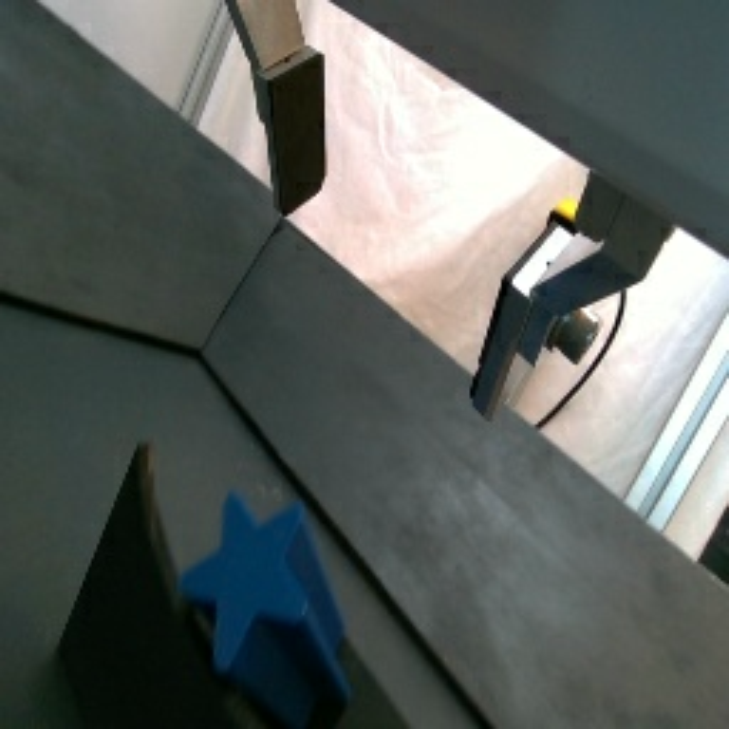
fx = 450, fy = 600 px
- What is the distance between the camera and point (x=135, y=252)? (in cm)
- 43.8 centimetres.
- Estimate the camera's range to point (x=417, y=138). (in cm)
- 66.1 centimetres.
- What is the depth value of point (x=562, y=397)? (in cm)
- 52.4 centimetres.
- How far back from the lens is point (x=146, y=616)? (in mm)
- 155 millimetres.
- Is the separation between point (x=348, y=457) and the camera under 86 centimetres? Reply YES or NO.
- YES.
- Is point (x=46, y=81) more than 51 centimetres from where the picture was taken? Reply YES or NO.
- NO.
